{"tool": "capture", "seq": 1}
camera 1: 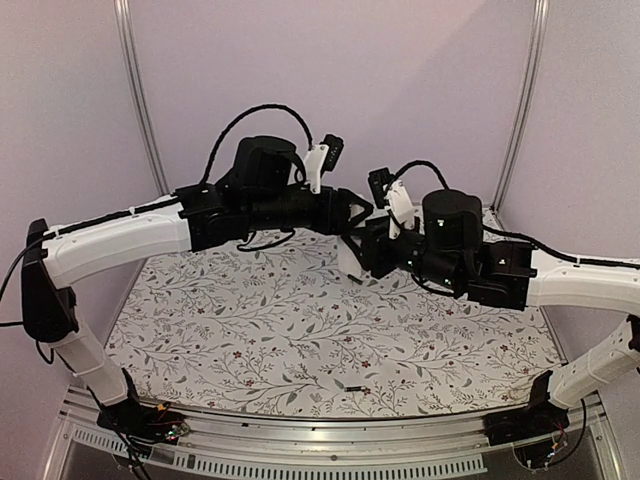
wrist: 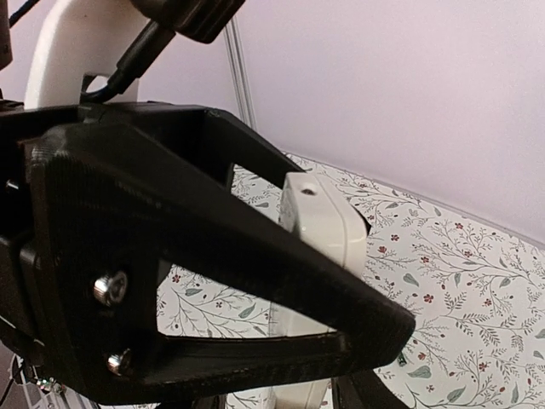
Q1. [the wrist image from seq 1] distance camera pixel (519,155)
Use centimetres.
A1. 39.8 cm.

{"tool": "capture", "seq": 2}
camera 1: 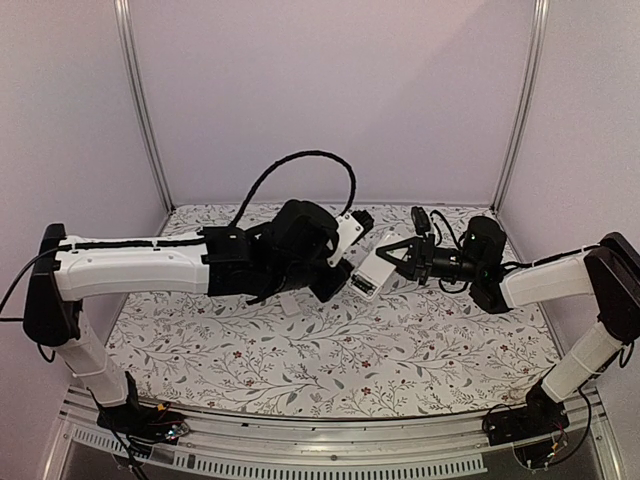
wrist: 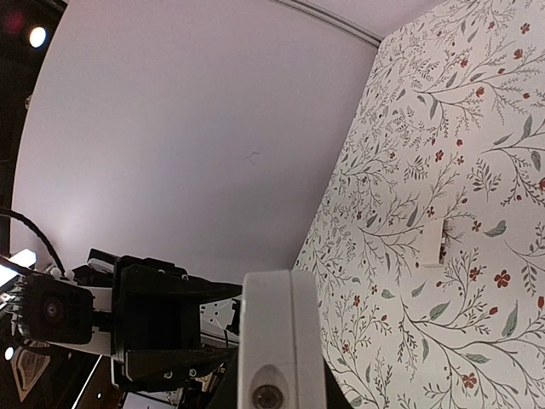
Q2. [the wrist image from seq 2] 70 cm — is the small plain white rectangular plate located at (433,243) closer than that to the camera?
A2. Yep.

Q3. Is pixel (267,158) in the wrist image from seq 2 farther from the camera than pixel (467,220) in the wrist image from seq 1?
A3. Yep.

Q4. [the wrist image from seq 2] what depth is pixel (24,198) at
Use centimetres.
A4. 69.1 cm.

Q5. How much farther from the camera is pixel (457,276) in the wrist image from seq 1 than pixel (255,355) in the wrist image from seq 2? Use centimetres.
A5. 35.6 cm.

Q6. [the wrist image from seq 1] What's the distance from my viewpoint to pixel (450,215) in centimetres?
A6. 52.7 cm.

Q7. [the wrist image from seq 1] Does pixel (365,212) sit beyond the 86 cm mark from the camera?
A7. Nope.

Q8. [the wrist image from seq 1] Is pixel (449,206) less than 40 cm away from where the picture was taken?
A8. Nope.

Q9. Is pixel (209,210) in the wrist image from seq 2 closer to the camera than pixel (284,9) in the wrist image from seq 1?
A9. Nope.

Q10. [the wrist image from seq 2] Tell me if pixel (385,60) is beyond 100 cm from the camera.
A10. Nope.

